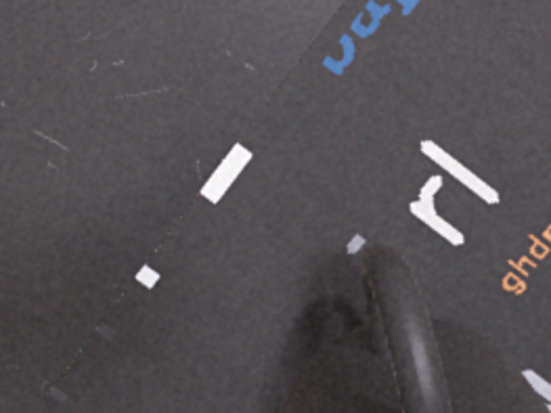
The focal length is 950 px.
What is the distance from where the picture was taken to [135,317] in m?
0.276

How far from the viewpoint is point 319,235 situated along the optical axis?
0.894 feet

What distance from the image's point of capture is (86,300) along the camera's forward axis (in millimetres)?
276

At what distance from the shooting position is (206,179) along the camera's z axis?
10.62 inches

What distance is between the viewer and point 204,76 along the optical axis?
0.264 meters

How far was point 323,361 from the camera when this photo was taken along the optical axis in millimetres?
270

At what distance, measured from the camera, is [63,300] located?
27.6 centimetres

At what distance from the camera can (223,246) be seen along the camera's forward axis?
27.2 centimetres
